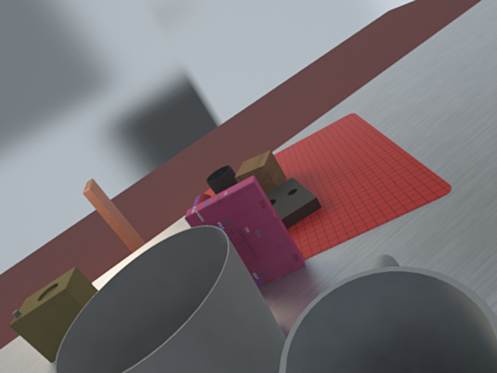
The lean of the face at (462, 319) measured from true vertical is 0 deg.
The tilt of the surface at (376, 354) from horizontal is 90 deg.
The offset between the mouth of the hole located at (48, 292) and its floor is 0.4 centimeters.
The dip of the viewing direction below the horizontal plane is 20 deg.
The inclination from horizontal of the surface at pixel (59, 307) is 90 deg.
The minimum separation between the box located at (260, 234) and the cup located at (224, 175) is 25.5 centimeters.
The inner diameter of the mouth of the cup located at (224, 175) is 4.8 centimeters.
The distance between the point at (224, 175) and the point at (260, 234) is 28.2 centimeters.
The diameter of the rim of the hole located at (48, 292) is 2.9 centimeters.
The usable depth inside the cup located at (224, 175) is 3.2 centimeters.
